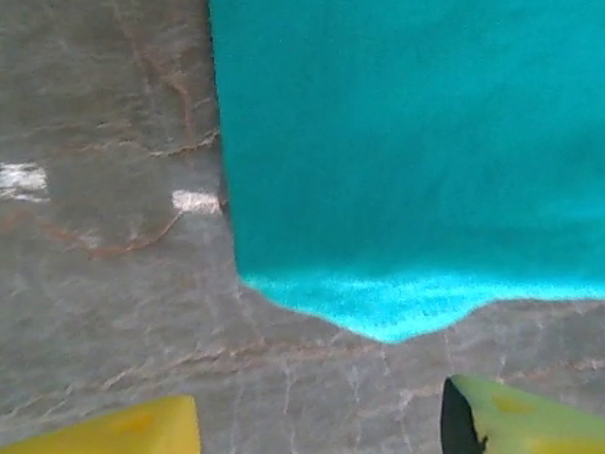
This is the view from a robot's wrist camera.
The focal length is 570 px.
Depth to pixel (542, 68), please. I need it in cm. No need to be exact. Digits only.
12
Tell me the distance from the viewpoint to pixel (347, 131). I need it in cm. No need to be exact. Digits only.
11
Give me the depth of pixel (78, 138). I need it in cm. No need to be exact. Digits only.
11
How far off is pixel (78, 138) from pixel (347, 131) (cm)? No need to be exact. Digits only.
5
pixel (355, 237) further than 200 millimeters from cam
No
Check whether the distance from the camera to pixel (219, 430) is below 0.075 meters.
No
